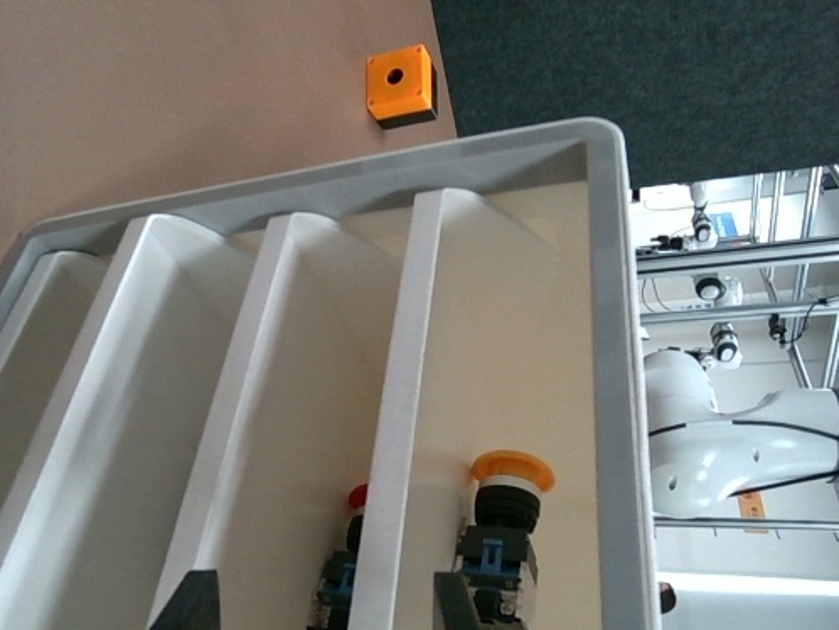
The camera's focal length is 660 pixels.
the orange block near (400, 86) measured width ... 8.6 centimeters
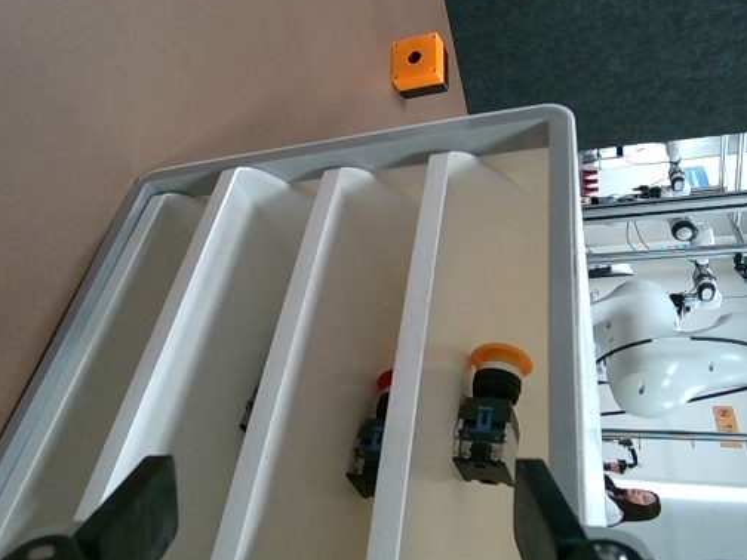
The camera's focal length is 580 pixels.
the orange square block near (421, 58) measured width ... 8.8 centimeters
